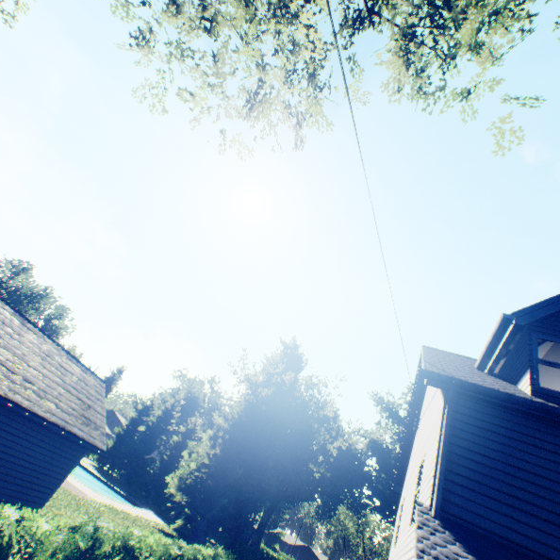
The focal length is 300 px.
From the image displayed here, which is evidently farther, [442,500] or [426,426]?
[426,426]

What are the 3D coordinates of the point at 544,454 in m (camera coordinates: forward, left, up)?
(5.25, -4.82, -3.19)

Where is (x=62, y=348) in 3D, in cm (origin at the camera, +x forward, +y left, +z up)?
(1328, 938, -300)

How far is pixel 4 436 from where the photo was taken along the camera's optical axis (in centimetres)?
972

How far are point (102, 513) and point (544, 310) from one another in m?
27.7

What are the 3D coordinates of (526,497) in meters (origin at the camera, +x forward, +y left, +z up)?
(4.89, -4.19, -3.70)

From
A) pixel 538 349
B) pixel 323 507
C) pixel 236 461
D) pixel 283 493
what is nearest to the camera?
pixel 538 349

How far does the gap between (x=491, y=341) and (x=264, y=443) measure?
3210 centimetres

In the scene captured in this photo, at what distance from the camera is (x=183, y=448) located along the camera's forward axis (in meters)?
45.1

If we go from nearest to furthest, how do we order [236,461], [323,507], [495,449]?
[495,449]
[236,461]
[323,507]

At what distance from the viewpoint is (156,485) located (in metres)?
42.3

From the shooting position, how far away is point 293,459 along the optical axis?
161 ft

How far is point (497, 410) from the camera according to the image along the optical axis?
592 cm

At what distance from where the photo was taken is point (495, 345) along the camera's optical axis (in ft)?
24.9

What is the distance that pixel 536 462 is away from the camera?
520 centimetres

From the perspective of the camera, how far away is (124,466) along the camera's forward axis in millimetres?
43903

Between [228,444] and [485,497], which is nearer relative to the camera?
[485,497]

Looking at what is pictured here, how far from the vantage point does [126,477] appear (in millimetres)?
46000

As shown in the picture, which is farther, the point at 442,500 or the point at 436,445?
the point at 436,445

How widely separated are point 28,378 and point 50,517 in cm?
914

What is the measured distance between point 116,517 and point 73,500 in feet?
12.4

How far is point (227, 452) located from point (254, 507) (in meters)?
6.07

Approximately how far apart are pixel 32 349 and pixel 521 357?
1574 centimetres
